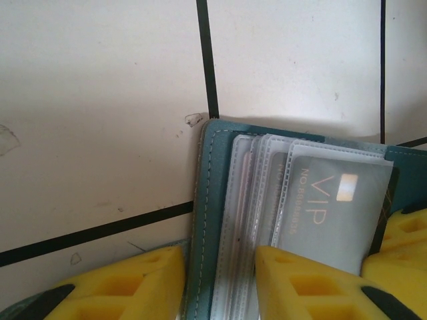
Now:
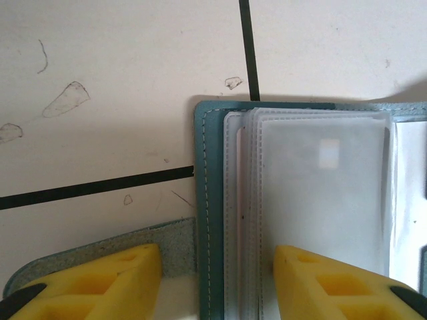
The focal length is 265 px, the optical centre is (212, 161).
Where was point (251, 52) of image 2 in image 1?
[213, 86]
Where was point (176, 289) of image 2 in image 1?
out of view
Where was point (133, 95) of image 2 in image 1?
[79, 138]
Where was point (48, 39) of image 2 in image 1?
out of view
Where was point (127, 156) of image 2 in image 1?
[73, 209]
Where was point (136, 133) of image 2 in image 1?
[83, 181]
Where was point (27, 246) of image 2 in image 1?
out of view
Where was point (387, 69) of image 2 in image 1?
[336, 102]
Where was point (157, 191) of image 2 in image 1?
[111, 244]
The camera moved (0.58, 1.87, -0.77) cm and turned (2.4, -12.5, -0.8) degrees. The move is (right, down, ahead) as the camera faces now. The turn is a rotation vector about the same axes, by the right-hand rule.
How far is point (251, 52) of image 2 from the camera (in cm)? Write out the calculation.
In image 1: (213, 86)
Lens distortion: small
With the camera's turn undone = (213, 86) rotated by (-2.4, 12.5, 0.8) degrees = (272, 97)
Disparity in y = 97 - 52 = 45 px
Pixels from centre = 97 - 161 = -64 px
Depth = (focal length * move down - pixels from centre * move ahead) / disparity = (265 * 1.87 - (-64) * (-0.77)) / 45 = (495.55 - 49.28) / 45 = 446.27 / 45 = 9.9 cm
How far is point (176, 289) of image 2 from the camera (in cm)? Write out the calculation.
In image 1: out of view, so can't triangulate
Depth by eye ≈ 9.8 cm
